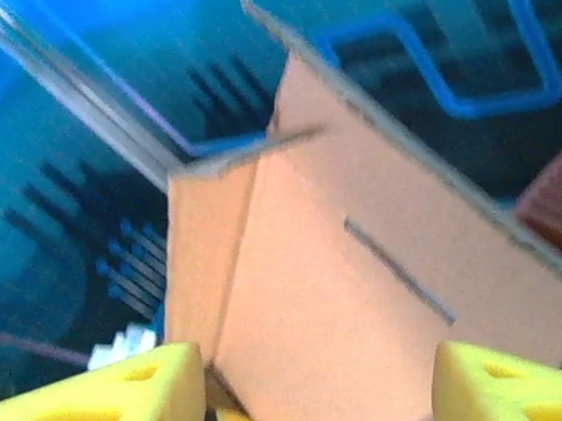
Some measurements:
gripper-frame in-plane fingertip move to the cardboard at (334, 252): Right 0.9 cm, down 8.0 cm
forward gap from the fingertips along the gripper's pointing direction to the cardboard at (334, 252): 14.4 cm
